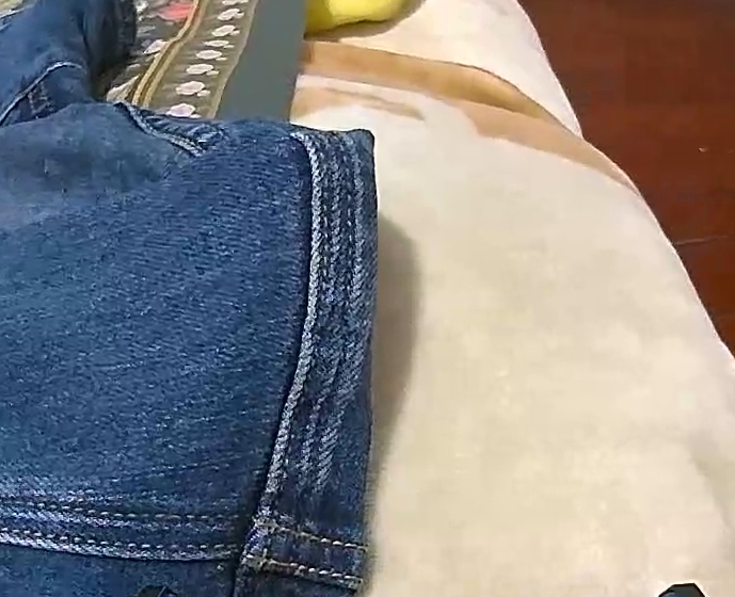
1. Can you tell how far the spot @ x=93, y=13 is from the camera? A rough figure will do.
Its depth is about 24 cm.
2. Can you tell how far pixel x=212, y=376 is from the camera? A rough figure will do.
13 cm.
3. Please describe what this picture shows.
The picture shows a denim garment with visible stitching lying on a pale, soft-looking cloth, with floral-patterned material and part of a yellow object in the background.
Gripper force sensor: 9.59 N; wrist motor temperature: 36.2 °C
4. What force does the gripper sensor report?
9.59 N
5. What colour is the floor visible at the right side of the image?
The floor is reddish-brown.
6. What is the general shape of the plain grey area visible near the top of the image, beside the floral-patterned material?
A narrow, straight-edged strip
